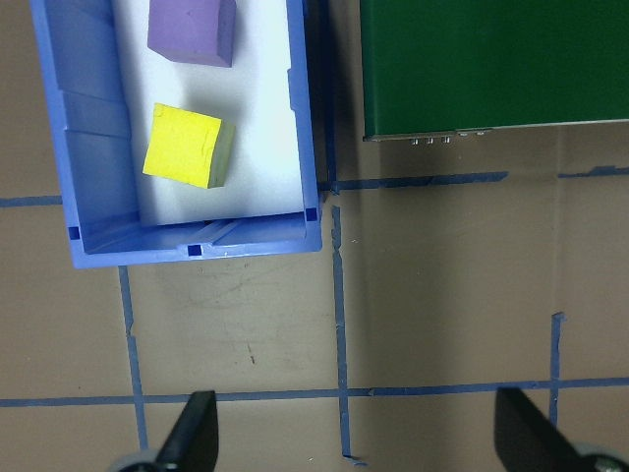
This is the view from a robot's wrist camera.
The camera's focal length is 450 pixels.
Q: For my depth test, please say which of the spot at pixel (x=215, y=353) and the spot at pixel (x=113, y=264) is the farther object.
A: the spot at pixel (x=215, y=353)
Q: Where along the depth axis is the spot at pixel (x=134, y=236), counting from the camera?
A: 428mm
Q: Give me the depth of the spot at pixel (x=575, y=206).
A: 483mm
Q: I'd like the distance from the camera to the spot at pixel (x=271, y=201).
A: 460mm
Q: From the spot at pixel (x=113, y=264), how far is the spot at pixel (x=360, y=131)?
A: 272mm
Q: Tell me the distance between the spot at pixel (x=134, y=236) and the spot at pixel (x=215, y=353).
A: 176mm
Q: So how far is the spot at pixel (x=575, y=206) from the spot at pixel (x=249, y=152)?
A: 347mm
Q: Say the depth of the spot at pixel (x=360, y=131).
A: 479mm
